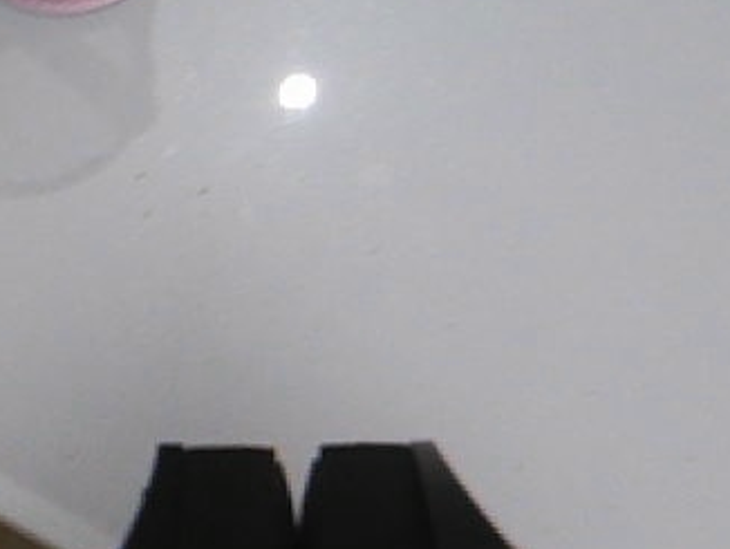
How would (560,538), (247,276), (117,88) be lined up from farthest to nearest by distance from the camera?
(117,88) → (247,276) → (560,538)

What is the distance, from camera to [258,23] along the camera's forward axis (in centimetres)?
41.7

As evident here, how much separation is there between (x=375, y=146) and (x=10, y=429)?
0.160 meters

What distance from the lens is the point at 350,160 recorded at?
1.301 ft

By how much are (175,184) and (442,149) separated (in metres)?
0.097

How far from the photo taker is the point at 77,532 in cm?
33.6

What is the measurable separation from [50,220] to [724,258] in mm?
234

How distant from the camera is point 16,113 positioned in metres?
0.391

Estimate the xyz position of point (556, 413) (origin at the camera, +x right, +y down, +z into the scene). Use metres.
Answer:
(0.062, 0.045, 0.366)

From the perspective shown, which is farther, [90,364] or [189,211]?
[189,211]

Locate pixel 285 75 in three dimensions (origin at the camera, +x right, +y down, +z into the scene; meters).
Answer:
(-0.030, -0.075, 0.409)

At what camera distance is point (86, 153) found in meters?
0.387

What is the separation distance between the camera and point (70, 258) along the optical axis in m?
0.371

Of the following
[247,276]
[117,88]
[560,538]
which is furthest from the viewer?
[117,88]

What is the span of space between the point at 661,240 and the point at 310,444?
14.4 centimetres

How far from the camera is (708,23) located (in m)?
0.436

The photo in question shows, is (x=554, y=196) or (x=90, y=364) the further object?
(x=554, y=196)

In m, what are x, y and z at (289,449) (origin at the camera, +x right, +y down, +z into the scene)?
(-0.024, 0.056, 0.352)

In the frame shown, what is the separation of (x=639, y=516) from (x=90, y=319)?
18.6 cm

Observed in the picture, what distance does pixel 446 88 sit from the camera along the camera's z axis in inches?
16.26

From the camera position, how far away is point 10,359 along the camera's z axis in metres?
0.355

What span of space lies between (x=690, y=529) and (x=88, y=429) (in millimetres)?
191
